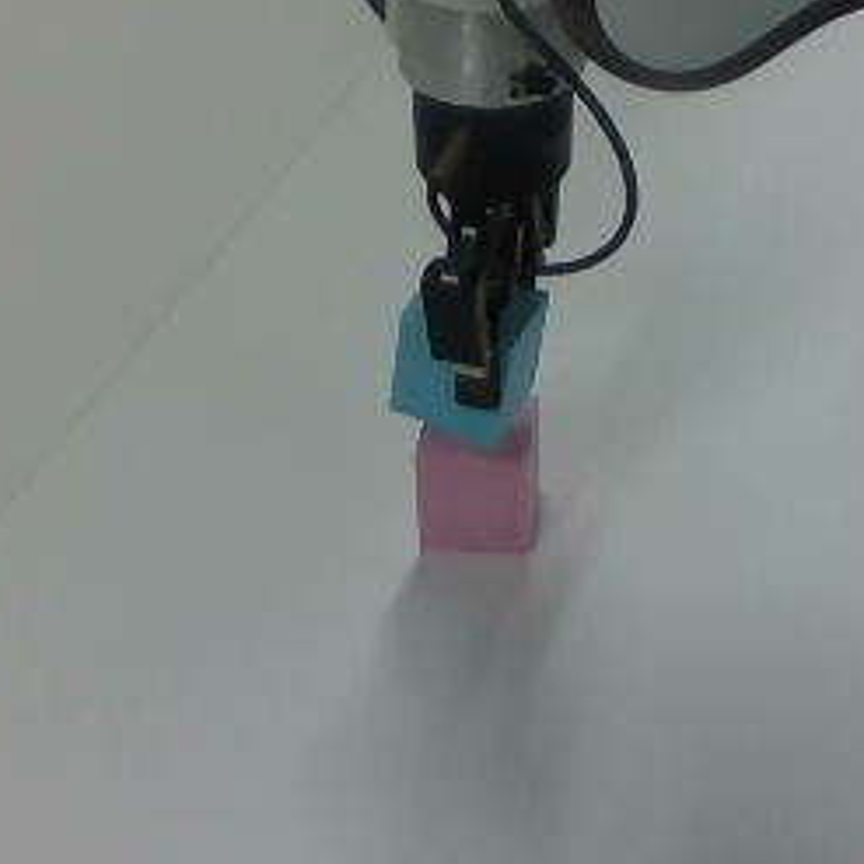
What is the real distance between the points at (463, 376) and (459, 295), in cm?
7.5
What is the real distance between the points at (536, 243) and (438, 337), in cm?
8.2
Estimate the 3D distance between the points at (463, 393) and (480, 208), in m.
0.110
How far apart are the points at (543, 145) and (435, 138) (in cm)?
5.0
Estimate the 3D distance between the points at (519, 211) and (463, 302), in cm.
7.0
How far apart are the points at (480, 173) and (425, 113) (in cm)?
3.7
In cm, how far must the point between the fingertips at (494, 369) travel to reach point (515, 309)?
3.3
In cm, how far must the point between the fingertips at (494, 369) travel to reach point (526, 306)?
3.6
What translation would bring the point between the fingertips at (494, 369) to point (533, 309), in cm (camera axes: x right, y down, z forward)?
2.0, -3.1, 0.3
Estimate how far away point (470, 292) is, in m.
0.978
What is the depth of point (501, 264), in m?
1.020
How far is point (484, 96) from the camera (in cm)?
94.1
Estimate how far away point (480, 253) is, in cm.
99.6
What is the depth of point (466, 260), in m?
0.988
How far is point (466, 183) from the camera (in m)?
0.979
